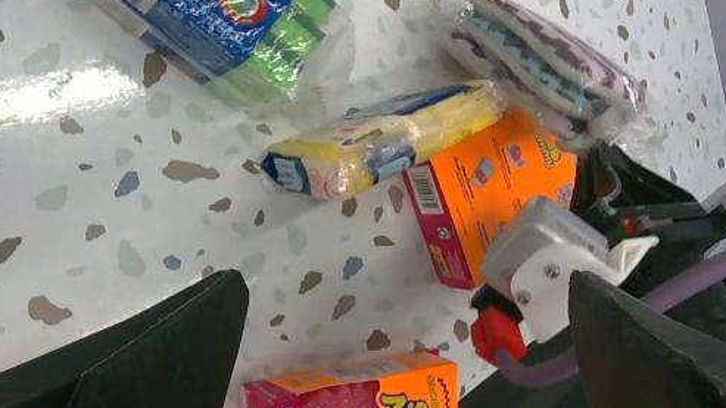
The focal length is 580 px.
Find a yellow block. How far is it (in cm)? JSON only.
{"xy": [376, 136], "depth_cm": 31.0}
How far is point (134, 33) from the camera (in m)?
0.306
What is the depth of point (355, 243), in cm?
39.4
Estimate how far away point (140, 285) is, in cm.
30.9
